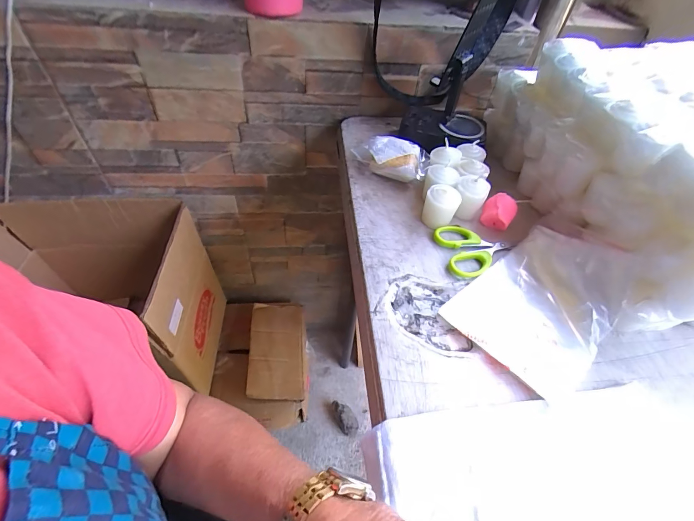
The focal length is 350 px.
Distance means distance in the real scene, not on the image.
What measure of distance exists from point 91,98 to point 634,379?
79.3 cm

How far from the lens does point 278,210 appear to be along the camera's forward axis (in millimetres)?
748

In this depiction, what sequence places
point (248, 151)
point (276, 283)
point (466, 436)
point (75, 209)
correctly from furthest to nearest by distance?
point (276, 283) → point (75, 209) → point (248, 151) → point (466, 436)

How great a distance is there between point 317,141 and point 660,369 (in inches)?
21.80

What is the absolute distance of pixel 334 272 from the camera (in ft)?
3.013

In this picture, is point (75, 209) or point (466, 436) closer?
point (466, 436)

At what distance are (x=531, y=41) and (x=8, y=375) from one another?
0.666m

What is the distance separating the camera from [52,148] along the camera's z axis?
610 millimetres

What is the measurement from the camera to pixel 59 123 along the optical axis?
0.578m

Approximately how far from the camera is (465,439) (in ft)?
0.853

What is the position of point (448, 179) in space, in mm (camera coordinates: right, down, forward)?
(119, -95, 408)

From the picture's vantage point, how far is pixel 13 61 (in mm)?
506

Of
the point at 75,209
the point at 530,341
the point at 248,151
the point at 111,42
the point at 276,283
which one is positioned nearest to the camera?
the point at 530,341

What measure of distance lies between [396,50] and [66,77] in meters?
0.506

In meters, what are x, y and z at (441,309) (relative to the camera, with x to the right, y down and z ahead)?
(0.092, 0.048, 0.339)

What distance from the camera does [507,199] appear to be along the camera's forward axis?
39.1cm

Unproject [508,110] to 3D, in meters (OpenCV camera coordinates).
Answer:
(0.217, -0.201, 0.467)

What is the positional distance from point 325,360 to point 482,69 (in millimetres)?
867

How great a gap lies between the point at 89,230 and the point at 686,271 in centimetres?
93.1

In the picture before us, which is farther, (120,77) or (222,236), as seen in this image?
(222,236)

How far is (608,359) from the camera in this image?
0.315 meters

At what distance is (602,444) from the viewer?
0.266m

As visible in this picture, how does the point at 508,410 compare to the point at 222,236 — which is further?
the point at 222,236
